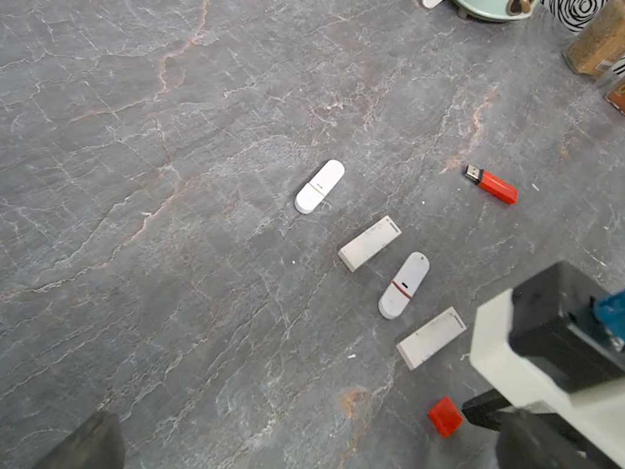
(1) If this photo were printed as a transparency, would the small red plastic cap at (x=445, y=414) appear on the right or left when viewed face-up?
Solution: right
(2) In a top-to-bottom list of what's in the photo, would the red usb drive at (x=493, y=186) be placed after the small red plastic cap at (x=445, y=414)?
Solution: no
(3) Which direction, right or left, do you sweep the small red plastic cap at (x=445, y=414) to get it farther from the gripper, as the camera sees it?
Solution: right
